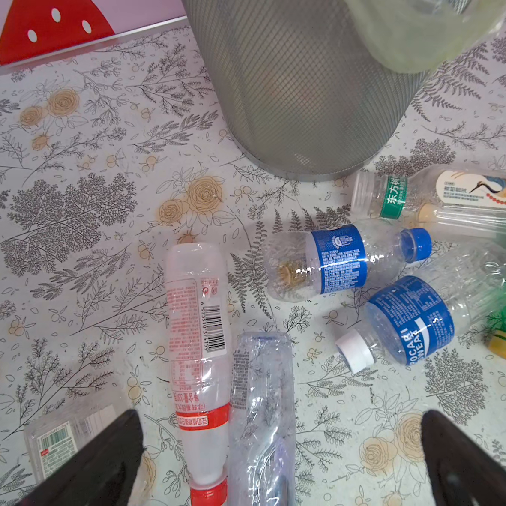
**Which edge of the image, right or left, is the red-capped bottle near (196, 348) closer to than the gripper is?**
left

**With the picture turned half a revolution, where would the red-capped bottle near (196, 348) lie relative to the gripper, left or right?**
right

